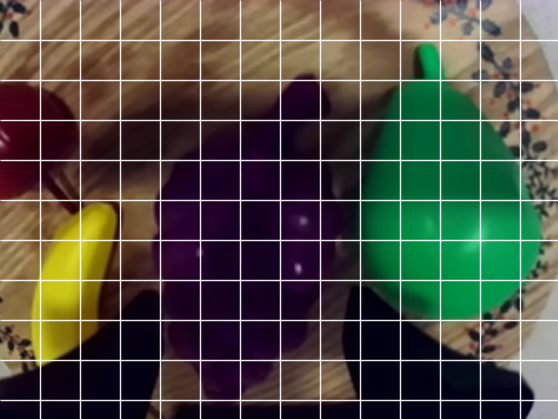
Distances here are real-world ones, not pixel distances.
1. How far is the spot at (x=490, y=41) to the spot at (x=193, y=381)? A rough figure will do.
9 inches or so.
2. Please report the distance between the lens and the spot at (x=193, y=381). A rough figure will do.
I'd estimate 8 inches.
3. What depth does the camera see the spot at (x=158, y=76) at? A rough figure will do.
Around 7 inches.
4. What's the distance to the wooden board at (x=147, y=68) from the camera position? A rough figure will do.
Depth: 7 inches.
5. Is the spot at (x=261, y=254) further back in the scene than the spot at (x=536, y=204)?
No
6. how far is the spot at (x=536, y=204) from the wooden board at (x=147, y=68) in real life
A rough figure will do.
roughly 7 inches
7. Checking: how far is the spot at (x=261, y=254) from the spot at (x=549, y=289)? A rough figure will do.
About 6 inches, straight-line.
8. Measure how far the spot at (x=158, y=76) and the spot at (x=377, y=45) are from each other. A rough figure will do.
Around 4 inches, point to point.
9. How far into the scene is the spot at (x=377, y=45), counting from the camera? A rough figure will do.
It's about 6 inches away.
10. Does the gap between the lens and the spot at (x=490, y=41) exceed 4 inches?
Yes
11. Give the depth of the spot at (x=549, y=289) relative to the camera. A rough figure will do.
The depth is 7 inches.
